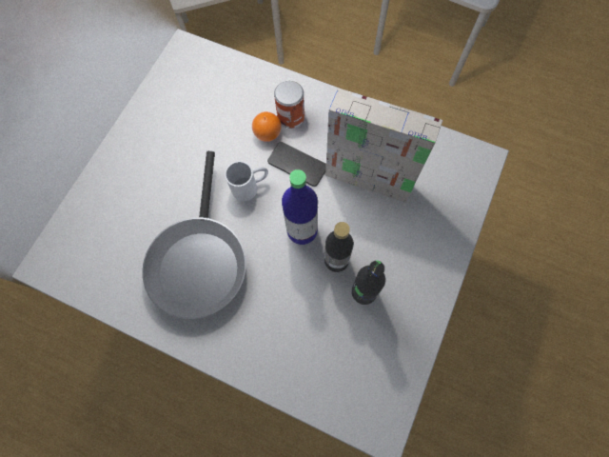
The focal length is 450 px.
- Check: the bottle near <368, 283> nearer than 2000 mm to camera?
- Yes.
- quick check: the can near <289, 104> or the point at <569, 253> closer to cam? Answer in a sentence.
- The can near <289, 104> is in front.
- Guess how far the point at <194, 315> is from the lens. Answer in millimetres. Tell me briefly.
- 1019 mm, roughly.
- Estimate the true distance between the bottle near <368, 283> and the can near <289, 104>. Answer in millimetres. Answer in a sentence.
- That's roughly 489 mm.
